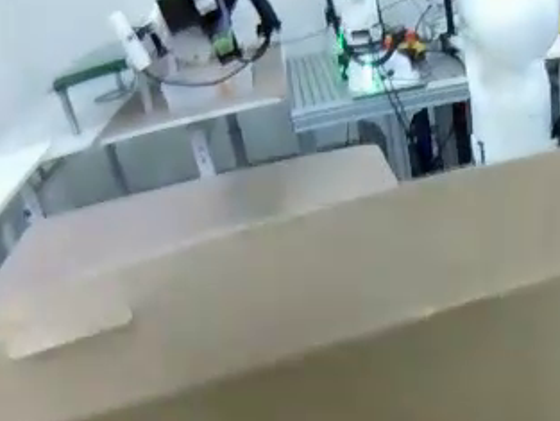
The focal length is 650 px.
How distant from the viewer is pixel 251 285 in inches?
4.75

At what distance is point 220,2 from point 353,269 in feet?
2.102

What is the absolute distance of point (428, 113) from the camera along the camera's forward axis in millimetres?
2394

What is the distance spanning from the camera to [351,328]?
119 mm

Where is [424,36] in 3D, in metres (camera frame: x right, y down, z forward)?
(0.521, -0.660, 2.334)

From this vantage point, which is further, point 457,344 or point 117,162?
point 117,162

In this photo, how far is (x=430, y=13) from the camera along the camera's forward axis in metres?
2.334

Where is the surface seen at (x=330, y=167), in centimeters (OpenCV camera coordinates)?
(7.3, -6.4, 95.7)

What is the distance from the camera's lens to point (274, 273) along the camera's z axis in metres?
0.120

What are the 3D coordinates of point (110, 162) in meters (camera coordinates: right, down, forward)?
(-0.740, -0.220, 2.762)

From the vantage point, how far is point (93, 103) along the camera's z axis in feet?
7.374

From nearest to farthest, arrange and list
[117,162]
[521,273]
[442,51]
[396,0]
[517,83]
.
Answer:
[521,273], [517,83], [442,51], [117,162], [396,0]

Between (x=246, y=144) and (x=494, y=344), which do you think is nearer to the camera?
(x=494, y=344)

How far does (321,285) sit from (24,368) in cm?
6.6

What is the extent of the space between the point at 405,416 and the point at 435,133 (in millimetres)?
2389

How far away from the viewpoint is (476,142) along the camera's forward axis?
84.8cm

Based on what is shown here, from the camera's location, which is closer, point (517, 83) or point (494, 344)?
point (494, 344)

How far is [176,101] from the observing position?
1936mm

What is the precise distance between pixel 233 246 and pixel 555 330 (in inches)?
2.57

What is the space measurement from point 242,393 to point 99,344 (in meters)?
0.030

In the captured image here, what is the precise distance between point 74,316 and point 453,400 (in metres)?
0.080

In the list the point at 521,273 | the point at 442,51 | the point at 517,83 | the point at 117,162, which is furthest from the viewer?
the point at 117,162

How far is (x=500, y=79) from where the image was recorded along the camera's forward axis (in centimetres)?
78.5
